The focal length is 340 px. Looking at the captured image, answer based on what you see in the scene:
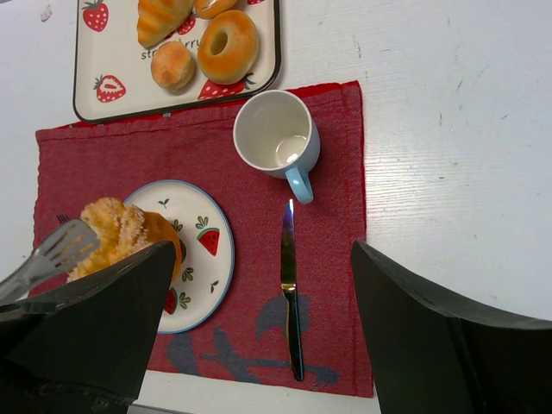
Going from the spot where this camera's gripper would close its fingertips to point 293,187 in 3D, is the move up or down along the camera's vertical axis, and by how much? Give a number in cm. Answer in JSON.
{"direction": "up", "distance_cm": 4.1}

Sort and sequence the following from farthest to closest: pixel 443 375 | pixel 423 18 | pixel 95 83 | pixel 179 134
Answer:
pixel 95 83 > pixel 179 134 > pixel 423 18 > pixel 443 375

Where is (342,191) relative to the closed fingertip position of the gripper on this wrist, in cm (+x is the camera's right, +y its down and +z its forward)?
(8.6, -4.1, 25.7)

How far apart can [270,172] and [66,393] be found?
287 mm

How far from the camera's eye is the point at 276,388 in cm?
41.7

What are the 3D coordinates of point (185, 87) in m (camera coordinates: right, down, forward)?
(-0.136, -0.186, 0.501)

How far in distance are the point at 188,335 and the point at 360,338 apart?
0.743 ft

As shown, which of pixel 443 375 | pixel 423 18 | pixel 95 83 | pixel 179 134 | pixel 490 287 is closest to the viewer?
pixel 443 375

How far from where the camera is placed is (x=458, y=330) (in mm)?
68

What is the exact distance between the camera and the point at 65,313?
7.2 centimetres

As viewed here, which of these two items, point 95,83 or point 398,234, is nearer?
point 398,234

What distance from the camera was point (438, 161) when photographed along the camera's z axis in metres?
0.386

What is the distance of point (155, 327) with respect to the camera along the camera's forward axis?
0.129 m

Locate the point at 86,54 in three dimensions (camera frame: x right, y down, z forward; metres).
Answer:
(-0.323, -0.268, 0.568)

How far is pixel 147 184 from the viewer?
0.493m

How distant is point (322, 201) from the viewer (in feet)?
1.354

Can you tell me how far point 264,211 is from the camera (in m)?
0.435

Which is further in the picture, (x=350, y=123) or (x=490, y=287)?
(x=350, y=123)

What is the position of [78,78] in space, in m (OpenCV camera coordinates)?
(-0.334, -0.225, 0.563)

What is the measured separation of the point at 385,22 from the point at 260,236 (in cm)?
31.3

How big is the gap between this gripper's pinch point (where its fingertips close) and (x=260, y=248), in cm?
28.6

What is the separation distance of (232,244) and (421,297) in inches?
14.19

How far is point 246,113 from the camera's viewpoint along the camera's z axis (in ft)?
1.163

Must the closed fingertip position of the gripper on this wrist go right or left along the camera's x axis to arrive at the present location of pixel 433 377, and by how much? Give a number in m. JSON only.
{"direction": "right", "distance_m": 0.043}

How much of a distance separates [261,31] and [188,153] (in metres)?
0.199

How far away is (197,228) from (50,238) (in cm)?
17.0

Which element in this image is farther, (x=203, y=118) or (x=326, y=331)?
(x=203, y=118)
